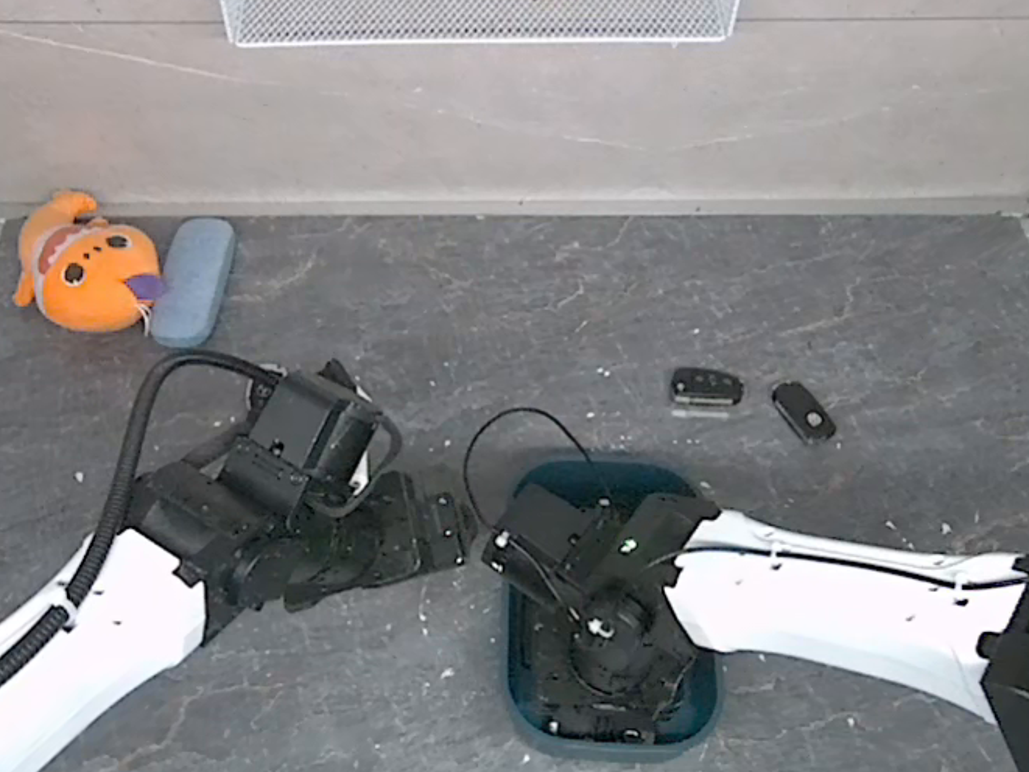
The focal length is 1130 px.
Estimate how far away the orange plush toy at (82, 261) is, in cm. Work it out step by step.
Physical size ≈ 12.7 cm
Endpoints: (20, 249), (144, 273)
Size in pixels = sqrt((144 - 20)^2 + (273 - 249)^2) = 126 px
Depth = focal length * physical size / size in pixels = 1130 * 12.7 / 126 = 113.9 cm
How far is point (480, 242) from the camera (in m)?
1.209
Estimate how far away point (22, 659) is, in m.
0.481
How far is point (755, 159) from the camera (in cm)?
121.8
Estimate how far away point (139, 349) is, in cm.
111.8
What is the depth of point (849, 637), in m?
0.544
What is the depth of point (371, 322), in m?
1.142
